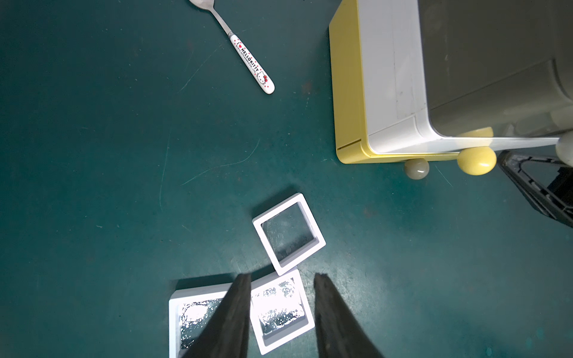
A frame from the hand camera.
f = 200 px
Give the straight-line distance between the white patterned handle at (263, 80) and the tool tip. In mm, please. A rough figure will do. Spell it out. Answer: two hundred twenty-nine millimetres
